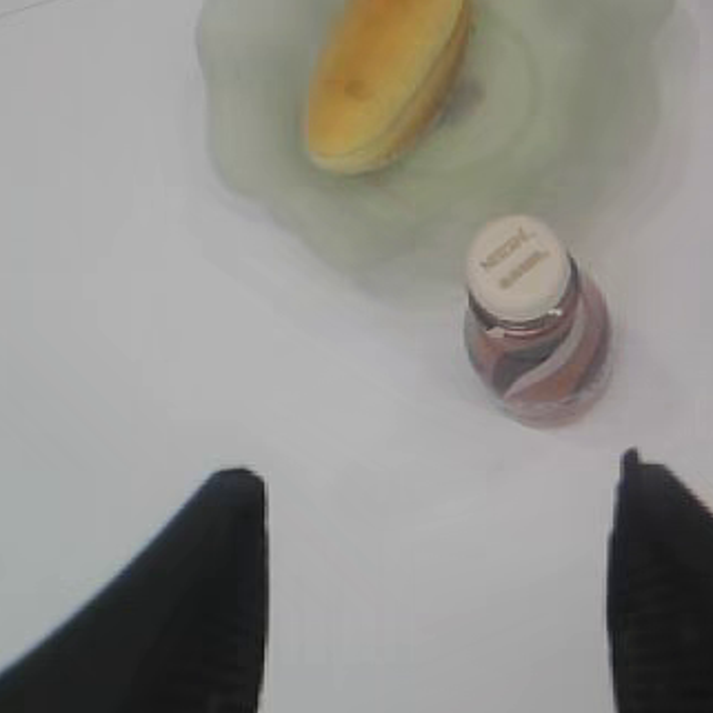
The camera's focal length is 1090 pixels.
(1) The plate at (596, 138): nearer than 0.24 metres to the end effector's fingertips? Return a boolean.
Solution: False
(2) If you want to line up with the bread, is it a left or a right move?
Solution: Left.
(3) What distance along the pointing axis separates the jaws from the bread? Report lengths in meters. A rough figure will do.
Solution: ~0.38 metres.
